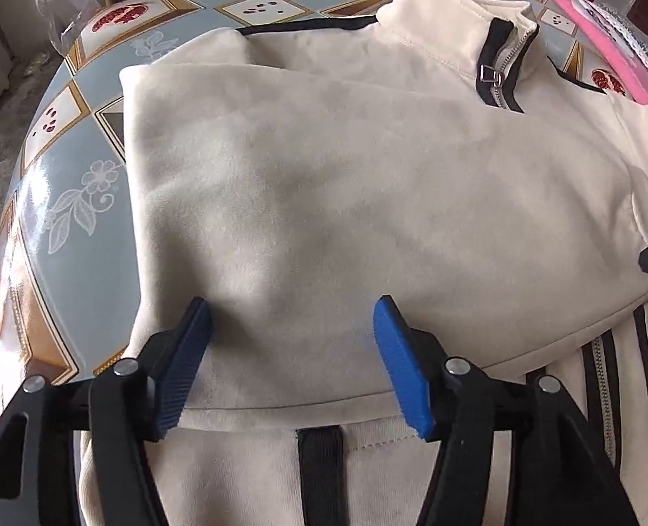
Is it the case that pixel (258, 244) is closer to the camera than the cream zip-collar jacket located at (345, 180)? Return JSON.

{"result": true}

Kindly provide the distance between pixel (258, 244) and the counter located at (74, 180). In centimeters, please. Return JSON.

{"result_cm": 11.7}

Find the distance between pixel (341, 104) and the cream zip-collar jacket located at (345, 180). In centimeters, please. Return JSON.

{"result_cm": 5.0}

